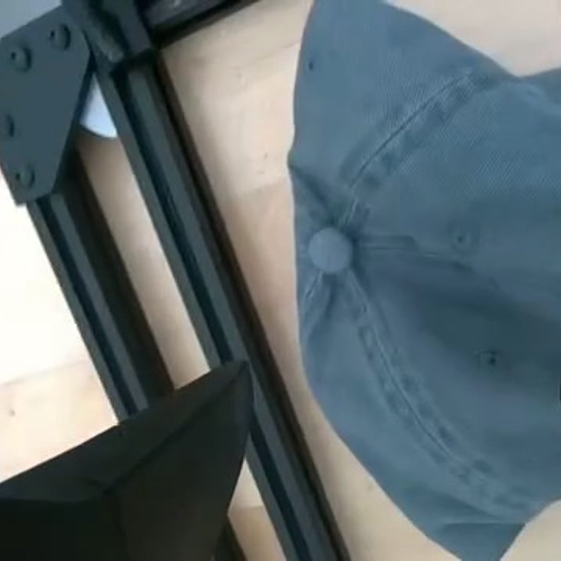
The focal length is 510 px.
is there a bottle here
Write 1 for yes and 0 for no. 0
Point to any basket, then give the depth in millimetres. I don't see any basket in this image.
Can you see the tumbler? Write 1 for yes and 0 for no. 0
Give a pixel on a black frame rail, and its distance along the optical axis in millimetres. (x=187, y=281), 196mm
